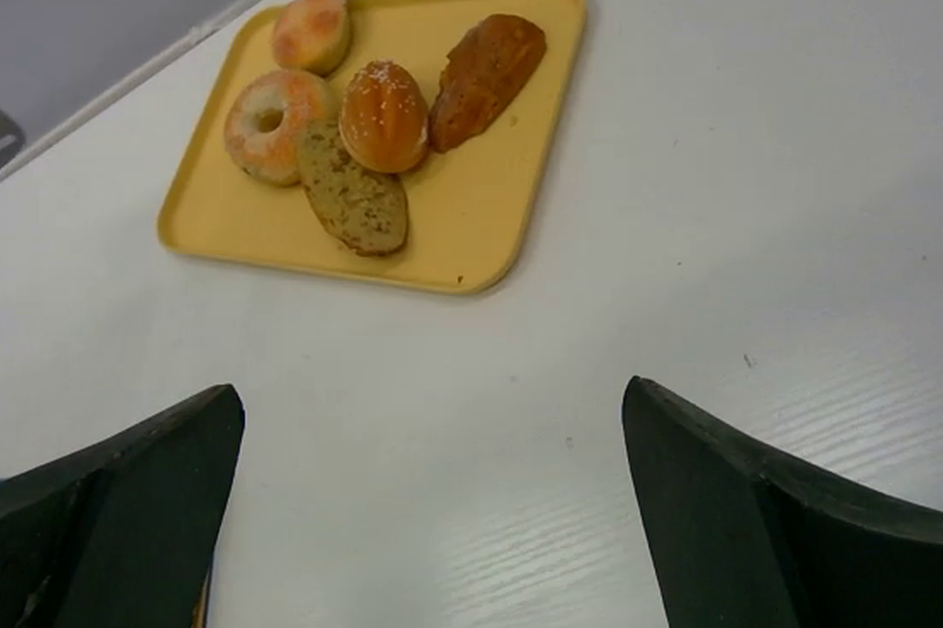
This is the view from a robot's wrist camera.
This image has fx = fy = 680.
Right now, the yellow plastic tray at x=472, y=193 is 26.8 centimetres from the gripper tips.
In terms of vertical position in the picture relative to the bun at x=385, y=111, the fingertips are further down.
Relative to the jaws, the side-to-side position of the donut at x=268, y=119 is 12.3 centimetres left.
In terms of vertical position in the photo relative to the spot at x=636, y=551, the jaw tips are further up.
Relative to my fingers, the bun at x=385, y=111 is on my left.
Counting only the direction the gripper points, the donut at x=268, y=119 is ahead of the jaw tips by 32.3 centimetres.
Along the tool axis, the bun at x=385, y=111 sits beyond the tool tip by 26.0 centimetres.
